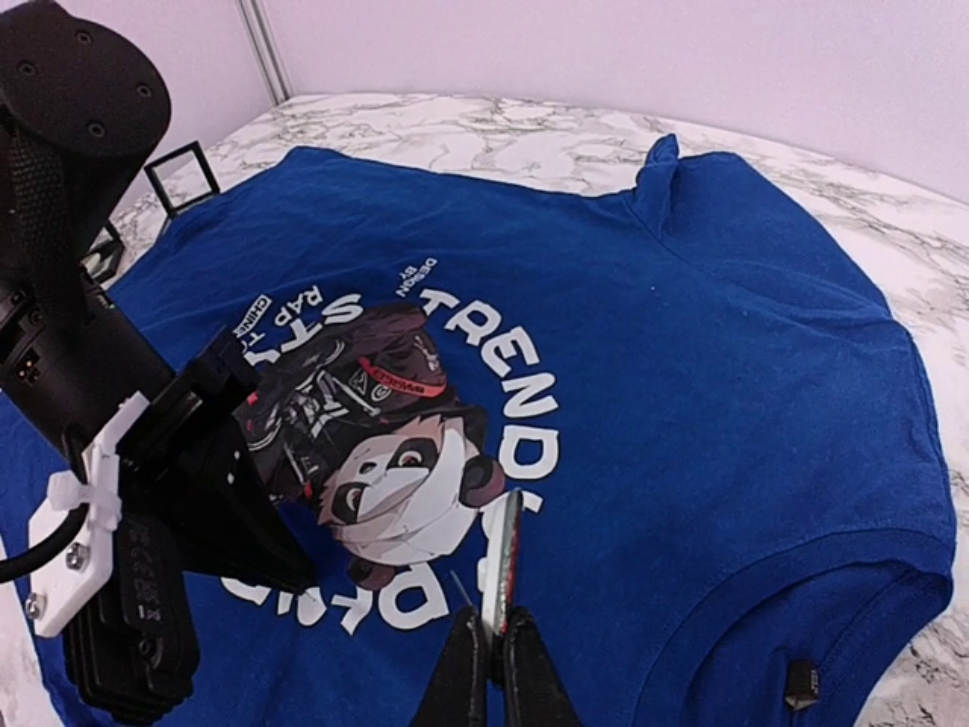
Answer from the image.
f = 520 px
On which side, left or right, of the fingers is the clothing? right
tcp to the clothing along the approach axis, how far 17.0 cm
